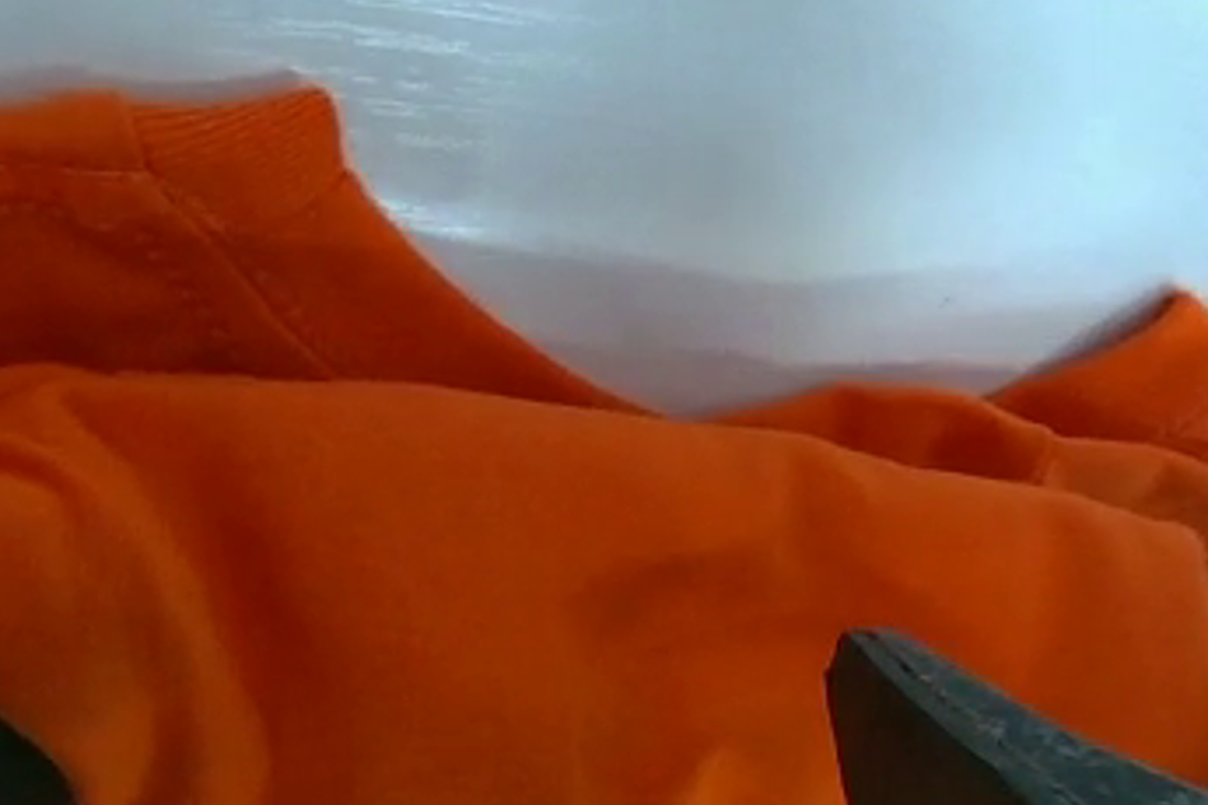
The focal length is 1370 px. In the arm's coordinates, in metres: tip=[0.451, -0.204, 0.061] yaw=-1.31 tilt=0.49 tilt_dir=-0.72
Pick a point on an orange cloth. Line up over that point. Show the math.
Orange cloth: pixel (411, 652)
Going straight down, the gripper lands at: (456, 648)
Gap right in the image ≈ -0.007 m
Gap up in the image ≈ 0.007 m
Image right, in the arm's axes = (cos(yaw), sin(yaw)) = (cos(-1.31), sin(-1.31)) = (0.258, -0.966)
Image up, in the arm's axes = (-sin(yaw), cos(yaw)) = (0.966, 0.258)
Move = gap right × image right + gap up × image up = -0.007 × (0.258, -0.966) + 0.007 × (0.966, 0.258) = (0.005, 0.009) m
New position = tip + move = (0.451, -0.204) + (0.005, 0.009) = (0.456, -0.195) m
Distance to move = √(0.005² + 0.009²) = 0.010 m
Lined up before moving (within 0.02 m)? 0.010 < 0.02, so yes
